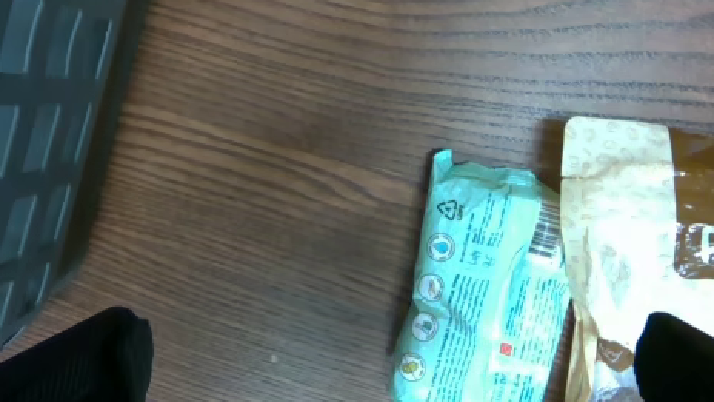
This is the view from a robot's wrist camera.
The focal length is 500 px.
Operator: From the camera's view, which way, right or left, would the teal packet at (482,330) need to slide to meet the gripper?
Robot: left
Operator: Viewed in portrait after a clockwise quarter-turn, does the teal packet at (482,330) lie toward the bottom or top?
Robot: bottom
